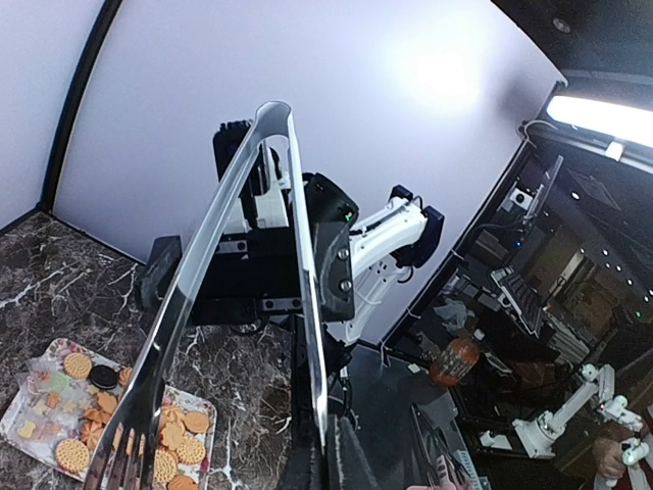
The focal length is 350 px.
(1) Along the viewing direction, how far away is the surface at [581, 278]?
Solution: 349.4 centimetres.
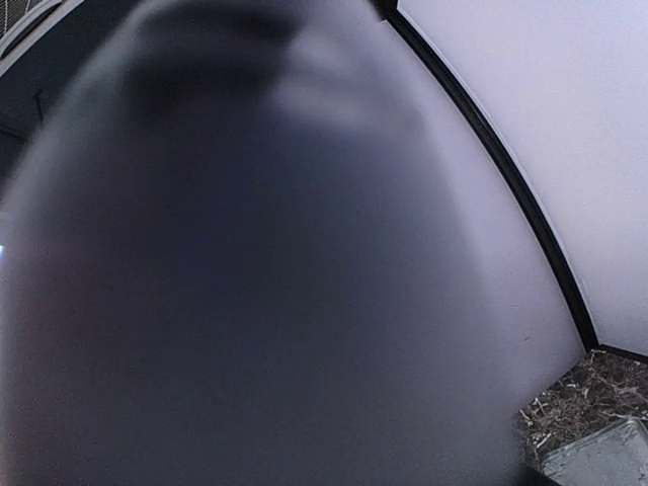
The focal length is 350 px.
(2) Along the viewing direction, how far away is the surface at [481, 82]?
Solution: 61.1 centimetres.
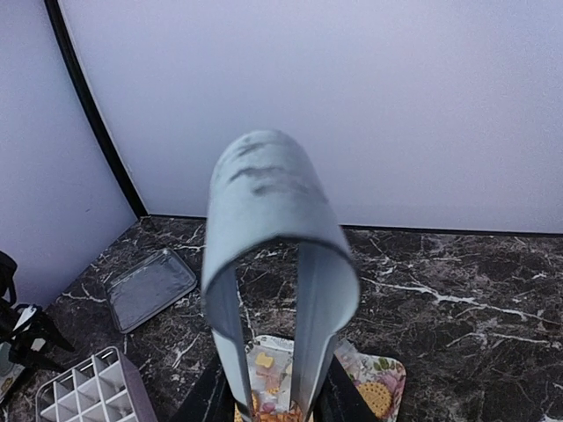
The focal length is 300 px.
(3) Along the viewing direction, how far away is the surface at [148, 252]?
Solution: 69.2 centimetres.
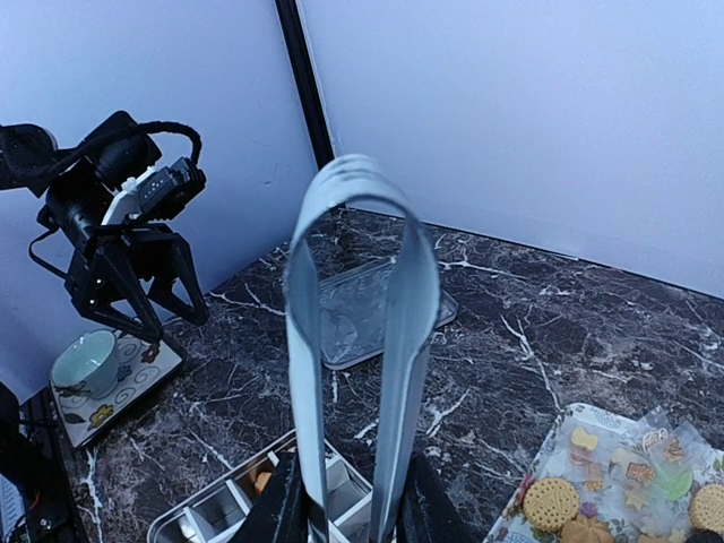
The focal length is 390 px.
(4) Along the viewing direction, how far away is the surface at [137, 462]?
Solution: 36.8 centimetres.
